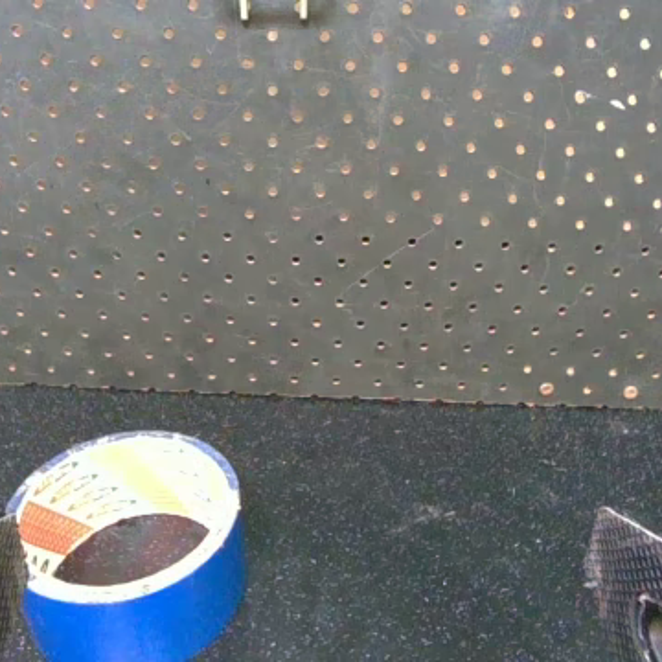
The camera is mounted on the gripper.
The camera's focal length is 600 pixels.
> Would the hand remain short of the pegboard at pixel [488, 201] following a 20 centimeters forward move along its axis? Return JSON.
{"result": true}
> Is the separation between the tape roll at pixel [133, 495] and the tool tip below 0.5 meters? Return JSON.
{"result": true}
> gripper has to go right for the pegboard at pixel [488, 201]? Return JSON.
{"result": true}
